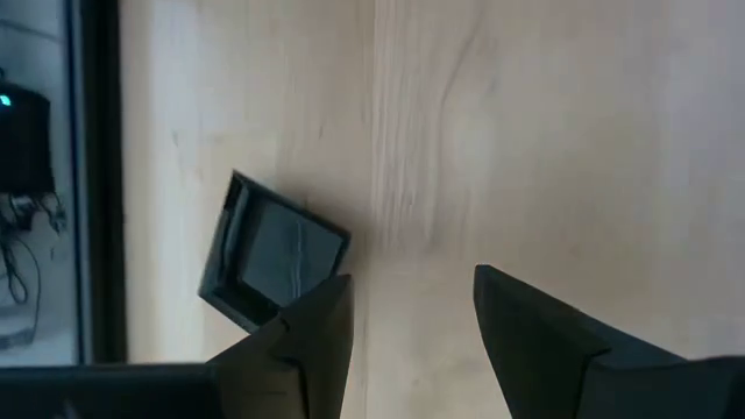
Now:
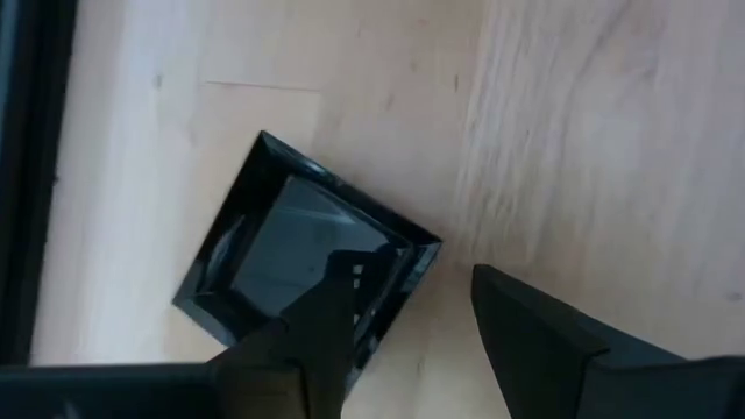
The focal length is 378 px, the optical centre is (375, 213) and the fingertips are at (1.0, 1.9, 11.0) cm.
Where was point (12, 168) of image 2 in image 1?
[97, 211]
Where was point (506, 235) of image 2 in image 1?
[410, 222]
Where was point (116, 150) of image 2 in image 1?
[157, 191]
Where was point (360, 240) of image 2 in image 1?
[317, 236]
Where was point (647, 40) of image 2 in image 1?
[487, 61]
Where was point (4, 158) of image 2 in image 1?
[92, 206]
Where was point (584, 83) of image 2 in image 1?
[448, 105]
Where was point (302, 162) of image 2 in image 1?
[265, 189]
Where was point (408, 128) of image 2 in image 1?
[335, 151]
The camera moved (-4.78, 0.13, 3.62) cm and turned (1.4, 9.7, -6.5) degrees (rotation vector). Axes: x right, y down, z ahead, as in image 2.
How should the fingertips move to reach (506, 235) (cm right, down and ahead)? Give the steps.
In image 1: (410, 222)
Lens distortion: small
Without the rotation = (410, 222) rotated by (-1.4, -9.7, 6.5) degrees = (344, 232)
Shift in x = 344 - 506 = -162 px
Pixels from centre = 344 - 375 = -31 px
Depth = (focal length · move right - pixels from centre · move ahead) / shift = (378 · (-4.78) - (-31) · 3.62) / (-162) = (-1806.84 - (-112.22)) / (-162) = -1694.62 / (-162) = 10.5 cm
Right of the camera = (x - centre x) · depth / focal length = (506 - 375) · 10.5 / 378 = 3.6 cm
Down from the camera = (y - centre y) · depth / focal length = (235 - 213) · 10.5 / 378 = 0.6 cm
Offset = (right, down, depth) - fingertips = (3.6, 0.6, 10.5) - (1.0, 1.9, 11.0) = (2.6, -1.3, -0.5) cm
If I closed now, would that point be between the fingertips? maybe
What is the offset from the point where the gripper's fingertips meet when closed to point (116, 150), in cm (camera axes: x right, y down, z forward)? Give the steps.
In image 1: (157, 191)
Lens distortion: small
Without the rotation = (157, 191) rotated by (-1.4, -9.7, 6.5) degrees = (66, 167)
Shift in x = 66 - 116 = -50 px
Pixels from centre = 66 - 375 = -309 px
Depth = (focal length · move right - pixels from centre · move ahead) / shift = (378 · (-4.78) - (-309) · 3.62) / (-50) = (-1806.84 - (-1118.58)) / (-50) = -688.26 / (-50) = 13.8 cm
Right of the camera = (x - centre x) · depth / focal length = (116 - 375) · 13.8 / 378 = -9.5 cm
Down from the camera = (y - centre y) · depth / focal length = (150 - 213) · 13.8 / 378 = -2.3 cm
Offset = (right, down, depth) - fingertips = (-9.5, -2.3, 13.8) - (1.0, 1.9, 11.0) = (-10.5, -4.2, 2.8) cm
If I closed now, would that point be between the fingertips? no
